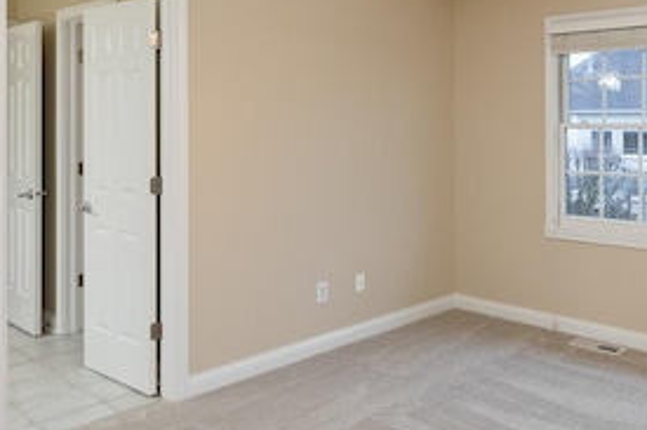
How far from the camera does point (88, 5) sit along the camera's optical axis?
4299 mm

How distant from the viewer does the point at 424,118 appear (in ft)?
16.2

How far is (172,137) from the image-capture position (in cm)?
376

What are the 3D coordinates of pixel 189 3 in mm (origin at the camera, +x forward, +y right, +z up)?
(3679, -650, 1072)

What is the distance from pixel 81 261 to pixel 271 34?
7.01 ft

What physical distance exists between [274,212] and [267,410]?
3.51 feet

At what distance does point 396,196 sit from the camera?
4.82m

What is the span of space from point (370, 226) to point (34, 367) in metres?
2.05

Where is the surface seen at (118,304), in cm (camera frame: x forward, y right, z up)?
(421, -105, -45)

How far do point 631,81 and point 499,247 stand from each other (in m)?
1.49

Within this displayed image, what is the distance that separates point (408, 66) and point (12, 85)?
2733 millimetres

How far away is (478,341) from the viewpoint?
4483 millimetres

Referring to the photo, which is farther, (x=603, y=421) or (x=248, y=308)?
(x=248, y=308)

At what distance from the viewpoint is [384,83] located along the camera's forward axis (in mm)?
4642

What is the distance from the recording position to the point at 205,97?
3.82m

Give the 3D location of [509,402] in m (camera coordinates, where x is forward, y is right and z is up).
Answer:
(3.54, 0.93, -0.92)

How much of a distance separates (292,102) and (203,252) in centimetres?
97

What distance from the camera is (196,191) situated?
152 inches

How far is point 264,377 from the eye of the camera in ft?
13.5

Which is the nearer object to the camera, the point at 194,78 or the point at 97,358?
the point at 194,78

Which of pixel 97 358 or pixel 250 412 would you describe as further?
pixel 97 358
